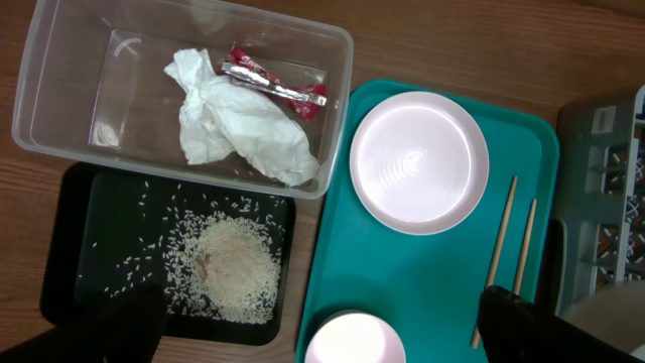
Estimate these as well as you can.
Along where the gripper points, the separation between its tips and the black tray at <108, 212> is 0.278 m.
Compared with the fingertips, the black tray at <108, 212> sits off to the side by 0.271 m to the left.
With respect to the fingers, the bowl at <419, 150> is located on the right.
Ignoring sideways offset, the bowl at <419, 150> is ahead of the fingertips along the tool axis by 0.347 m.
